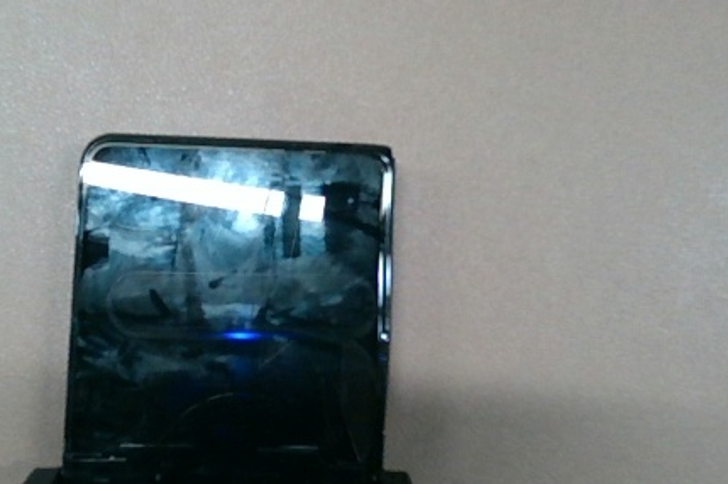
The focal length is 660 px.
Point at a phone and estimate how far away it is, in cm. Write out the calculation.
Location: (232, 283)
Opposite edges: (69, 396), (384, 410)
Apparent size = √((384 − 69)² + (410 − 396)²) = 315 px
Actual size ≈ 7.1 cm
Depth = focal length × actual size ÷ apparent size = 660 × 7.1 ÷ 315 = 14.9 cm
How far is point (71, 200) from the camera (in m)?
0.159
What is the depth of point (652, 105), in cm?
16.3
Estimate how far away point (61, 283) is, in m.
0.158
